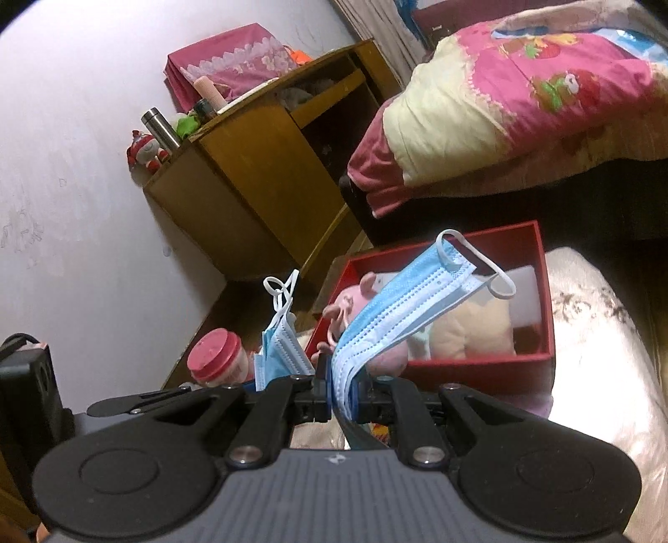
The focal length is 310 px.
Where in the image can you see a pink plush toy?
[359, 305]

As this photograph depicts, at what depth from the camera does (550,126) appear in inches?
11.21

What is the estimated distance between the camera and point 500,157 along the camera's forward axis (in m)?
0.349

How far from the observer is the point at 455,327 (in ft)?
0.910

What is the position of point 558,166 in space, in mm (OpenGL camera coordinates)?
(309, 174, -328)

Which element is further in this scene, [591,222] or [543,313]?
[591,222]

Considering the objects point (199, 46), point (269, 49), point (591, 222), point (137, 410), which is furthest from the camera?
point (269, 49)

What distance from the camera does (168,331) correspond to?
100.9 centimetres

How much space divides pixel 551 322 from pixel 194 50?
1498 millimetres

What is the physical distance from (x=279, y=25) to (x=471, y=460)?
88.97 inches

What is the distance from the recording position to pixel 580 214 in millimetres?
360

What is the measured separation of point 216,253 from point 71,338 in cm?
61.9

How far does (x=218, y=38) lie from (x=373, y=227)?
1306 millimetres

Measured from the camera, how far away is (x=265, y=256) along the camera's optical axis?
0.937 metres

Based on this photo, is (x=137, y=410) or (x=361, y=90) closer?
(x=137, y=410)

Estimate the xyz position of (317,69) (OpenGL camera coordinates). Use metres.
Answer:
(-0.078, 0.859, -0.988)

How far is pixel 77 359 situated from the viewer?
0.729 m

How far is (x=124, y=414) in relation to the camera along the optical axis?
0.508 feet
